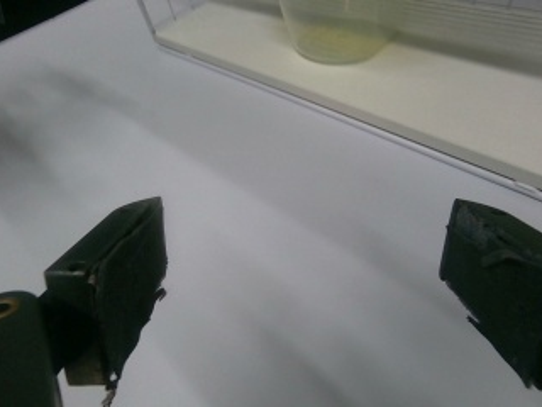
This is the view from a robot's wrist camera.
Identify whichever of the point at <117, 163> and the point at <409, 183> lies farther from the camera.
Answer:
the point at <117, 163>
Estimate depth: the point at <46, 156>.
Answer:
28.1 cm
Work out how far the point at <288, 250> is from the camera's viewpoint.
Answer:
19.2 cm
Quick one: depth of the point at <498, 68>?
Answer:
23.5 cm
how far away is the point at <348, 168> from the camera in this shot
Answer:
22.2 cm
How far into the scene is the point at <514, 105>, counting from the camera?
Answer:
21.1 cm
